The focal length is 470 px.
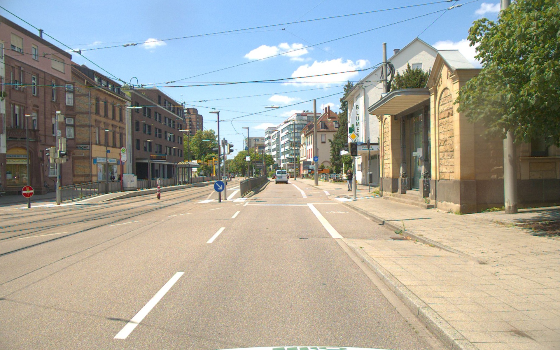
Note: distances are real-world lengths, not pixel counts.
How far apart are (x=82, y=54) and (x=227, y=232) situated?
8174 mm

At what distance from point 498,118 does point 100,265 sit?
9.37 meters

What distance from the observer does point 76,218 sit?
18788mm

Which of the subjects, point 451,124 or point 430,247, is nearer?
point 430,247

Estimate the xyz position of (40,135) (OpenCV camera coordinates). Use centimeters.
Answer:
(-2381, -340, 4602)

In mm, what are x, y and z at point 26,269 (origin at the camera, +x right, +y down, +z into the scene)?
(-4357, 1557, 7951)

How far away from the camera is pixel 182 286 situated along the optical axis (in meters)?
6.45

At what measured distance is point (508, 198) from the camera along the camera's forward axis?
569 inches

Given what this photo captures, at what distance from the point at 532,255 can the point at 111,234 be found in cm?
1019

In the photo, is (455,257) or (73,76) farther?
(73,76)

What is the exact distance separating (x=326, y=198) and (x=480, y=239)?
1969 cm

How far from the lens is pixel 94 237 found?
1204cm

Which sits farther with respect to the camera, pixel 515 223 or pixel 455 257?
pixel 515 223

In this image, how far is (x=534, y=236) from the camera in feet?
33.3

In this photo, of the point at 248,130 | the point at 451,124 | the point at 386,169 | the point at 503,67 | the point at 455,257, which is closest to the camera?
the point at 455,257

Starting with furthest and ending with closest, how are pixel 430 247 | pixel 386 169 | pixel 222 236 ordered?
1. pixel 386 169
2. pixel 222 236
3. pixel 430 247

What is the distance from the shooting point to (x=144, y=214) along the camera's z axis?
20278mm

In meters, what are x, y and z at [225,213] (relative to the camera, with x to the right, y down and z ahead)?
(-2.38, 1.60, 18.92)

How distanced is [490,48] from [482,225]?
4.67 metres

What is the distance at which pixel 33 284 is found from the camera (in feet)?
22.0

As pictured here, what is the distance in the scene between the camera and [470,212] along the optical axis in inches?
600

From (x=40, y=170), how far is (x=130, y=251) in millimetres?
37194

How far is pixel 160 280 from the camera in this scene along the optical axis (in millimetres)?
6774
